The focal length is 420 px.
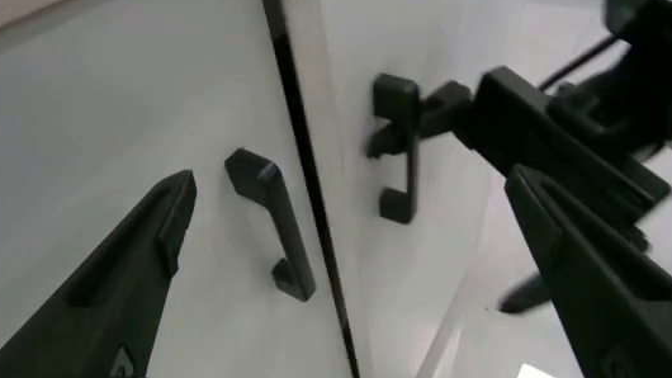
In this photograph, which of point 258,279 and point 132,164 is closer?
point 132,164

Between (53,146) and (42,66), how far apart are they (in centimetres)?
2.6

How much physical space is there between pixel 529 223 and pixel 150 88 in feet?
0.458

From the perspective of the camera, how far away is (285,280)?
0.241 m

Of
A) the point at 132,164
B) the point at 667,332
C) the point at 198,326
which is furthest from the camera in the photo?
the point at 198,326

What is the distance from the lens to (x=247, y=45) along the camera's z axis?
0.190 metres

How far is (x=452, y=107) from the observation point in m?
0.253

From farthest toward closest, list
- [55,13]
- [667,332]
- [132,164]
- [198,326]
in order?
[198,326] > [132,164] > [55,13] > [667,332]

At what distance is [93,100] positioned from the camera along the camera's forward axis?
14.1 cm

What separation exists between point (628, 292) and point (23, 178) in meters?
0.170

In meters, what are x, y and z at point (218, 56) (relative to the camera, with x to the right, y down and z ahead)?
(-0.050, -0.057, 0.178)

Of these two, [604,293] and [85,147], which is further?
[85,147]

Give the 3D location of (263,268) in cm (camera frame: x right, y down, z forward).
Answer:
(-4.5, 4.9, 25.0)

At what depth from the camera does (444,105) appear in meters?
0.252

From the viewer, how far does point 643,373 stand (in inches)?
2.95

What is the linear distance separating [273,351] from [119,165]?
7.50 inches

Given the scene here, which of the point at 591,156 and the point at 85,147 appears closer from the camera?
the point at 85,147

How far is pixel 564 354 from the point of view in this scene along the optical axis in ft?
2.491

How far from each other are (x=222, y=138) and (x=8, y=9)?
0.305ft

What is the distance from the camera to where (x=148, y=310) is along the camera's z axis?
0.303ft

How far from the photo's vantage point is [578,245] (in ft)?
0.312

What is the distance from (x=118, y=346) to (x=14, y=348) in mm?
16

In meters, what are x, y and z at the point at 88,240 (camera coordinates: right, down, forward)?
(-0.096, 0.020, 0.156)
